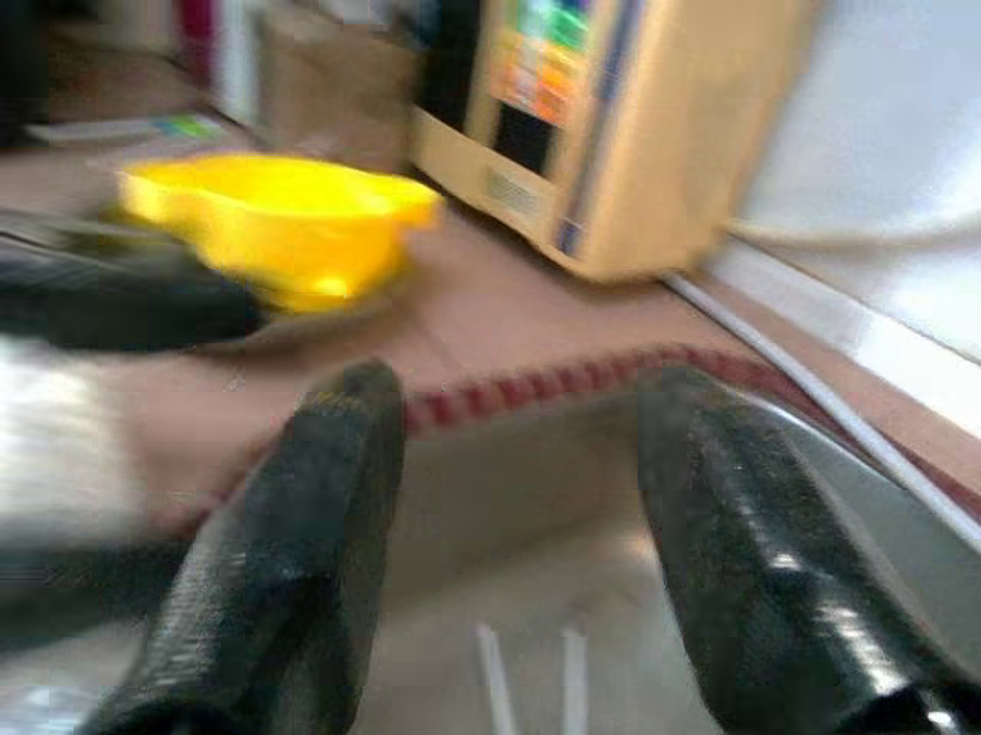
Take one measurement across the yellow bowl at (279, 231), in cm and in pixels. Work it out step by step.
Real size ≈ 13.1 cm
Edges: (122, 201), (403, 255)
Size in the image = √((403 - 122)² + (255 - 201)²) = 286 px
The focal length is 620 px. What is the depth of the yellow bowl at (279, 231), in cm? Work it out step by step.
Depth = focal length · real size / size in the image = 620 · 13.1 / 286 = 28.4 cm
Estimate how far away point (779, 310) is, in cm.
43.7
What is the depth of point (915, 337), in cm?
37.0
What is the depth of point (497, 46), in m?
0.393
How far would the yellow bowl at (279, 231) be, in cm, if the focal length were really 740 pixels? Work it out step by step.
Depth = focal length · real size / size in the image = 740 · 13.1 / 286 = 33.9 cm
